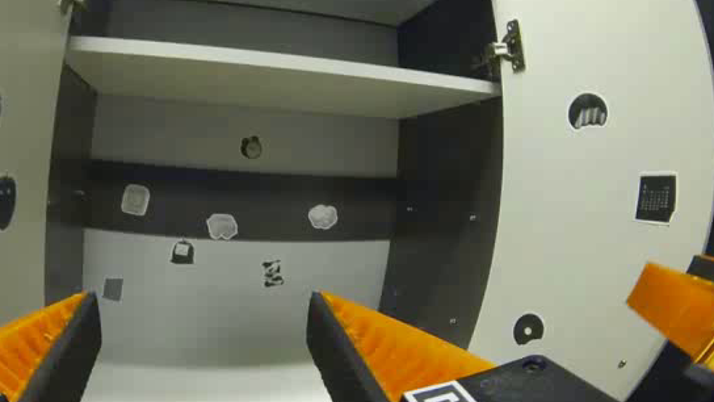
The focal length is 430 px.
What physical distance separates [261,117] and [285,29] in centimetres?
15.8

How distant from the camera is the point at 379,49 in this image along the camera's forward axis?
0.616m

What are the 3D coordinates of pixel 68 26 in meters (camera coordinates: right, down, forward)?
(-0.254, -0.175, 0.281)

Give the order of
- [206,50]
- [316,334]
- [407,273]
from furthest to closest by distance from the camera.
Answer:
[407,273]
[206,50]
[316,334]

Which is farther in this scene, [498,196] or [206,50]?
[498,196]

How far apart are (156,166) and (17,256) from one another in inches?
10.73

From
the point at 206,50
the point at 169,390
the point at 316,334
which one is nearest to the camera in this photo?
the point at 316,334

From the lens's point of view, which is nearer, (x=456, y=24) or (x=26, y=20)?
(x=26, y=20)

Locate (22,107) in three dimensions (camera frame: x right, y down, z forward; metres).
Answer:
(-0.231, -0.067, 0.218)

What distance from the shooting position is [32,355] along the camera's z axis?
0.285 feet

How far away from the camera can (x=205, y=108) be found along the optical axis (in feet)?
1.638

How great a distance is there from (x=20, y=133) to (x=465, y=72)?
1.649 feet

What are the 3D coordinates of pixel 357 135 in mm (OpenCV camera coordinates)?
(2, -102, 589)

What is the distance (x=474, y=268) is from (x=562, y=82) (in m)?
0.261

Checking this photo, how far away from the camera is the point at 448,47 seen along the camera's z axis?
0.541 metres

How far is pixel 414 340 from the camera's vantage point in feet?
0.408

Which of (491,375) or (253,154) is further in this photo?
(253,154)

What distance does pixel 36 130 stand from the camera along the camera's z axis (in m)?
0.253

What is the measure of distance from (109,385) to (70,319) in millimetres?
432

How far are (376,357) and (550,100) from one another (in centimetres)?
38.9

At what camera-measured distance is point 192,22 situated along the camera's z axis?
0.498 m

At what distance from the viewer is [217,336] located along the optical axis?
570mm

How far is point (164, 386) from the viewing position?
1.504 ft
